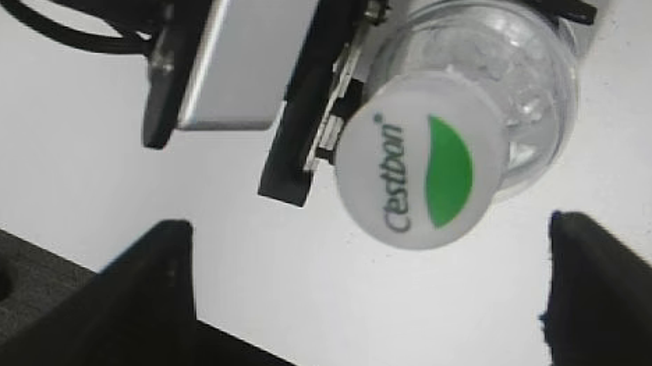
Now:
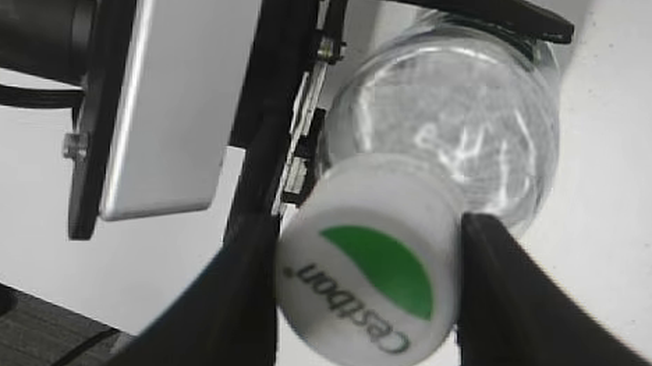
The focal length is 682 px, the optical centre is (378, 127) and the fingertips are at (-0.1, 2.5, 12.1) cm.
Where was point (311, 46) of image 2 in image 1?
[360, 7]
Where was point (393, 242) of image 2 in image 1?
[449, 130]
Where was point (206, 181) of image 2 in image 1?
[271, 102]
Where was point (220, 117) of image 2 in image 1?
[293, 42]
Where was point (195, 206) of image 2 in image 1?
[258, 124]
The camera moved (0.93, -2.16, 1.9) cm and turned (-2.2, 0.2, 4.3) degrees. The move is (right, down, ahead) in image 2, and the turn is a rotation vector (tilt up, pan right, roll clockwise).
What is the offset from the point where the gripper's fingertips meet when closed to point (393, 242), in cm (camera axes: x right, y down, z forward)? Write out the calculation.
Match in image 1: (449, 130)
Lens distortion: small
Corrected for the turn = (449, 130) rotated by (2.2, -0.2, -4.3) degrees = (446, 99)
Parallax in y = 99 - 242 = -143 px
Pixels from centre = 99 - 127 = -28 px
Depth = (focal length * move down - pixels from centre * move ahead) / parallax = (682 * (-2.16) - (-28) * 1.9) / (-143) = (-1473.12 - (-53.2)) / (-143) = -1419.92 / (-143) = 9.9 cm
Right of the camera = (x - centre x) * depth / focal length = (393 - 378) * 9.9 / 682 = 0.2 cm
Down from the camera = (y - centre y) * depth / focal length = (242 - 127) * 9.9 / 682 = 1.7 cm
From the fingertips = (right, down, depth) - fingertips = (0.2, 1.7, 9.9) - (-0.1, 2.5, 12.1) = (0.3, -0.8, -2.2) cm
Would closing now pinch that exact spot? maybe
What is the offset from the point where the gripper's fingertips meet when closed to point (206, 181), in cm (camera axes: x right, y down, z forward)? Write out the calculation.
Match in image 1: (271, 102)
Lens distortion: small
Corrected for the turn = (271, 102) rotated by (2.2, -0.2, -4.3) degrees = (266, 84)
Parallax in y = 84 - 181 = -97 px
Pixels from centre = 84 - 127 = -43 px
Depth = (focal length * move down - pixels from centre * move ahead) / parallax = (682 * (-2.16) - (-43) * 1.9) / (-97) = (-1473.12 - (-81.7)) / (-97) = -1391.42 / (-97) = 14.3 cm
Right of the camera = (x - centre x) * depth / focal length = (206 - 378) * 14.3 / 682 = -3.6 cm
Down from the camera = (y - centre y) * depth / focal length = (181 - 127) * 14.3 / 682 = 1.1 cm
From the fingertips = (right, down, depth) - fingertips = (-3.6, 1.1, 14.3) - (-0.1, 2.5, 12.1) = (-3.5, -1.4, 2.2) cm
Would closing now pinch that exact spot? no
